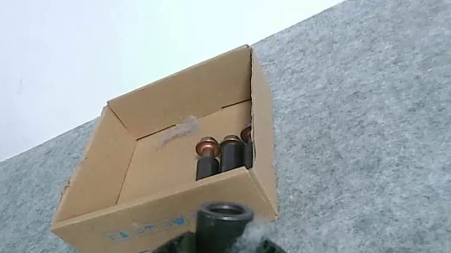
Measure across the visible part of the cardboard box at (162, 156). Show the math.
Physical size ≈ 15.6 cm
Opposite edges: (70, 179), (272, 129)
Size in the image = √((272 - 70)² + (179 - 129)²) = 208 px
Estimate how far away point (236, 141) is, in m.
0.284
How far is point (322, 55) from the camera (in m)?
0.341
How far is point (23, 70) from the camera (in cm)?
42.6
